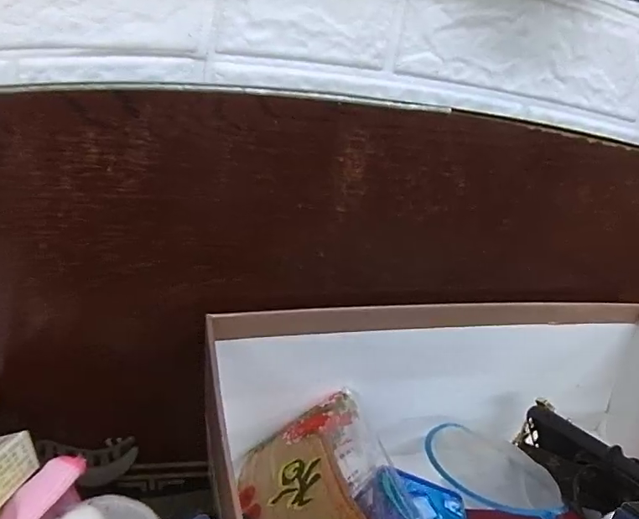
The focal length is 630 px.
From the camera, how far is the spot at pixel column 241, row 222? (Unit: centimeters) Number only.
32.5
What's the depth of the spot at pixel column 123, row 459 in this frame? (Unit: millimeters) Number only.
338
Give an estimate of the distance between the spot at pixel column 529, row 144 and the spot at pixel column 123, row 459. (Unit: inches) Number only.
11.7
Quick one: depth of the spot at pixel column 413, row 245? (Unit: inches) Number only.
13.9
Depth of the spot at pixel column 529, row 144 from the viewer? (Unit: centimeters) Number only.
34.6
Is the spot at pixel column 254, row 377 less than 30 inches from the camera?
yes
